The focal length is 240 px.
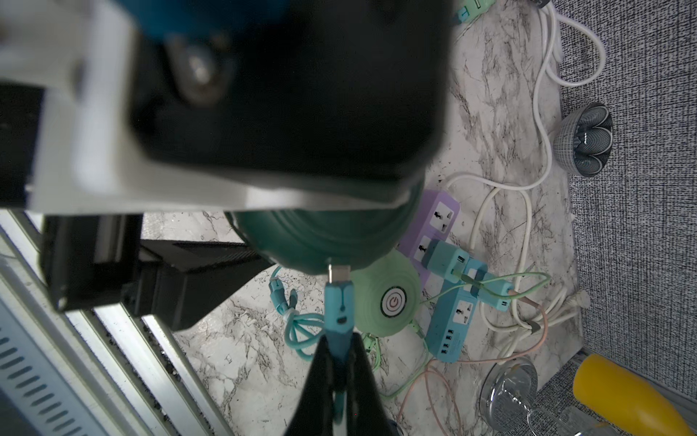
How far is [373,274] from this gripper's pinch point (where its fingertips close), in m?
0.136

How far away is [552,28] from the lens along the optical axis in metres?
0.401

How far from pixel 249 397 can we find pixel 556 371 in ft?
2.251

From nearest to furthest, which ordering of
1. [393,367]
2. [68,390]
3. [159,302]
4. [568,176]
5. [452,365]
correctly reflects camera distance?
1. [159,302]
2. [68,390]
3. [393,367]
4. [452,365]
5. [568,176]

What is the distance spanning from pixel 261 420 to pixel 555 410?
0.688 meters

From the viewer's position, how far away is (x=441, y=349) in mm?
385

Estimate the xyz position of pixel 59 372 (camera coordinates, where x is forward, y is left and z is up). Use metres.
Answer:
(0.237, 0.272, -0.147)

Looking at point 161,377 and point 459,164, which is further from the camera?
point 459,164

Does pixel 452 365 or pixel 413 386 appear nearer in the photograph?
pixel 413 386

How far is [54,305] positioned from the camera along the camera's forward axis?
0.068 meters

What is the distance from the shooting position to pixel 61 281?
0.068 meters

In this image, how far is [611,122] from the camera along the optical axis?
1.392 ft

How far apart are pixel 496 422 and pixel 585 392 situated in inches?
7.04

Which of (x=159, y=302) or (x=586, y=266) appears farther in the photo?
(x=586, y=266)

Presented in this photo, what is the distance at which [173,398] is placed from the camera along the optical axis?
277mm

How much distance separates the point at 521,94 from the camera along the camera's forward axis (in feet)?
1.395

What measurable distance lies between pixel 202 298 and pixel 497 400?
0.606 meters

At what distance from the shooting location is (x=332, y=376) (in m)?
0.075

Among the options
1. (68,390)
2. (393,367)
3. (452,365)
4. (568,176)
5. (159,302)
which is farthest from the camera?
(568,176)

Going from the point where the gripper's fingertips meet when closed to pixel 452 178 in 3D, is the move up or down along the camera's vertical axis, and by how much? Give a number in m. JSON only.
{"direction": "up", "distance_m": 0.100}

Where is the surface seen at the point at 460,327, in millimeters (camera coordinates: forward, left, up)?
(390, -194, -174)

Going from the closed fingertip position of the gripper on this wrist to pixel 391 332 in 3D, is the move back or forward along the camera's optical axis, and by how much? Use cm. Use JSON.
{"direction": "forward", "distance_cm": 14.2}

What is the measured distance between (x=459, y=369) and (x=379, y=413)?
0.495 m

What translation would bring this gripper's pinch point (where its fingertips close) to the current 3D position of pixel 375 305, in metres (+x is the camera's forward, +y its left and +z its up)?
(0.129, -0.033, -0.030)

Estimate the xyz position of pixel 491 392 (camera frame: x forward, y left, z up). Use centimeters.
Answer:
(46.7, -29.2, -32.4)

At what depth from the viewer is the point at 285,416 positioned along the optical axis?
33.0 cm

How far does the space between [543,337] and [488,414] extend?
193 mm
